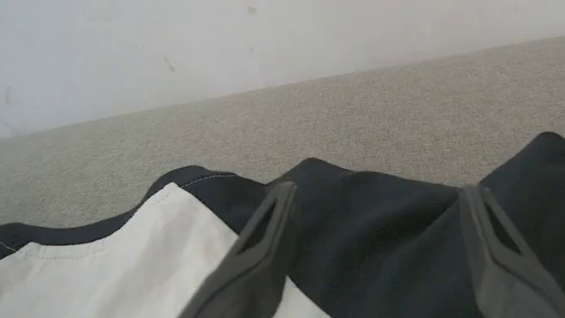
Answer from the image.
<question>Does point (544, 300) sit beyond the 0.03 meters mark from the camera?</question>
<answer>Yes.</answer>
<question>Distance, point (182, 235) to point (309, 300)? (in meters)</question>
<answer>0.085 meters.</answer>
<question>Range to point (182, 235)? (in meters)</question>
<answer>0.252 meters.</answer>
